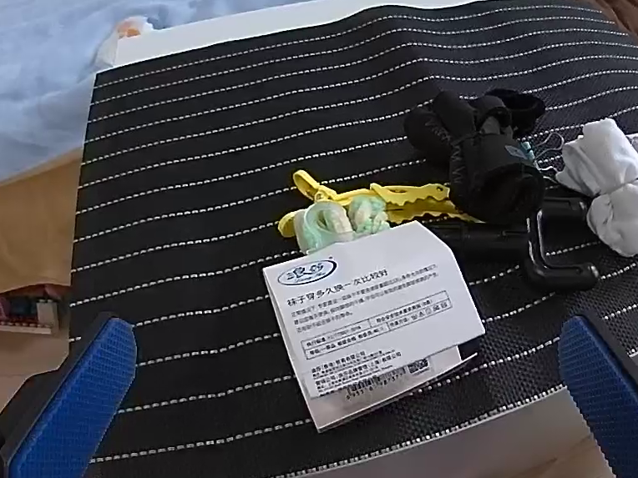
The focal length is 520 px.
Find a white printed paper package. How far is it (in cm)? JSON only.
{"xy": [376, 322], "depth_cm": 16.7}
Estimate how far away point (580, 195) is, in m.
0.250
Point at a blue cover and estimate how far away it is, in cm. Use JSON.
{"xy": [8, 15], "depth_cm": 58.3}
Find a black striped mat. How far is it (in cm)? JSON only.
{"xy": [215, 146], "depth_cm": 29.0}
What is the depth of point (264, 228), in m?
0.248
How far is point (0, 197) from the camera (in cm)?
45.2
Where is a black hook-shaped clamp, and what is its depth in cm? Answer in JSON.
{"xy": [559, 278], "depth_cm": 20.9}
